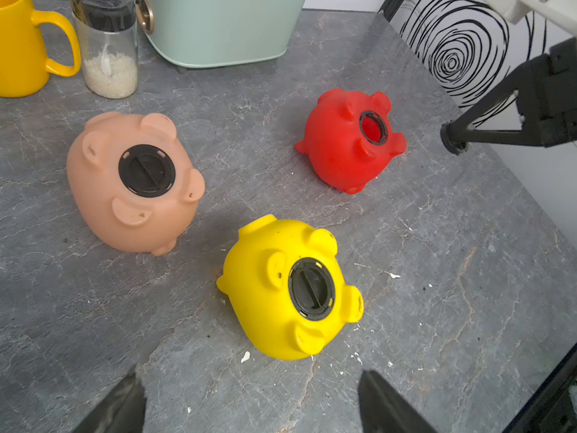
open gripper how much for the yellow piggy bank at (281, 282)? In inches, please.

3.7

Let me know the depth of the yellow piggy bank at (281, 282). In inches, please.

8.8

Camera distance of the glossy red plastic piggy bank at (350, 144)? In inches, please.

13.8

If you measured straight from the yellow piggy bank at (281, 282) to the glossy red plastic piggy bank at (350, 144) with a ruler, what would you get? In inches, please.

7.8

